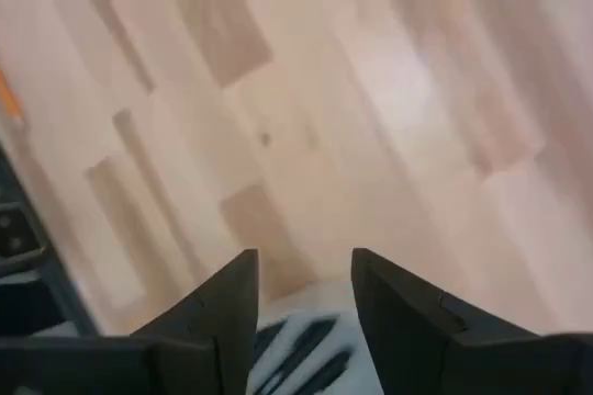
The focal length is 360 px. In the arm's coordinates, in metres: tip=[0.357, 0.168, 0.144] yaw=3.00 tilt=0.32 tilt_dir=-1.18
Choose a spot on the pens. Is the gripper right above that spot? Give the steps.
Pens: at (292, 340)
Going straight down, the gripper lands at: (321, 206)
Gap right in the image ≈ -0.020 m
Gap up in the image ≈ -0.103 m
Image right, in the arm's axes = (cos(yaw), sin(yaw)) = (cos(3.00), sin(3.00)) = (-0.990, 0.141)
Image up, in the arm's axes = (-sin(yaw), cos(yaw)) = (-0.141, -0.990)
Move = gap right × image right + gap up × image up = -0.020 × (-0.990, 0.141) + (-0.103) × (-0.141, -0.990) = (0.034, 0.099) m
New position = tip + move = (0.357, 0.168) + (0.034, 0.099) = (0.391, 0.267) m
Distance to move = √(0.034² + 0.099²) = 0.105 m
Lined up (within 0.02 m)? 0.105 ≥ 0.02, so no
